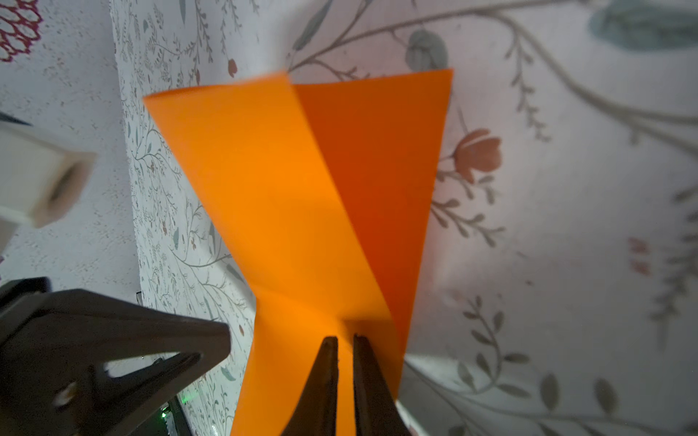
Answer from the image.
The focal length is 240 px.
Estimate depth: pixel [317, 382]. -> Pixel [317, 382] lies at roughly 2.7 in from the camera.
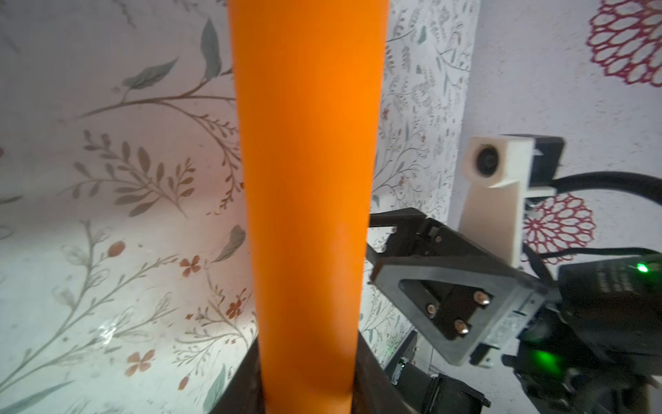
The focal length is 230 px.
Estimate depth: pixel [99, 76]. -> Pixel [99, 76] lies at roughly 3.9 in from the camera.
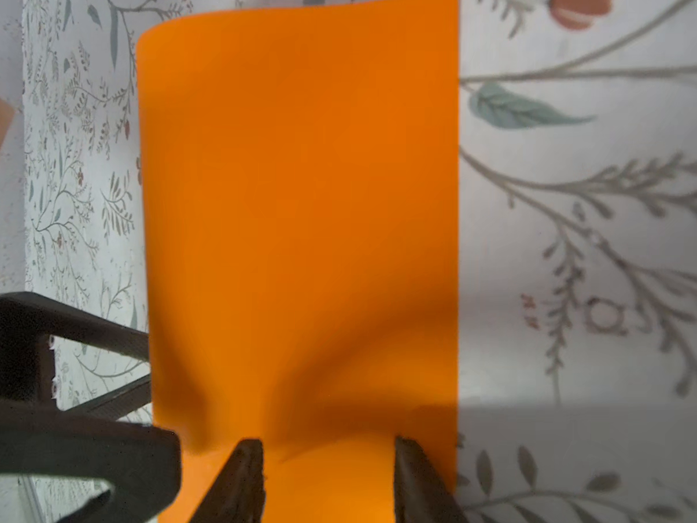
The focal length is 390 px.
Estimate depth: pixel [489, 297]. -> Pixel [489, 297] lies at roughly 3.3 in from the camera.
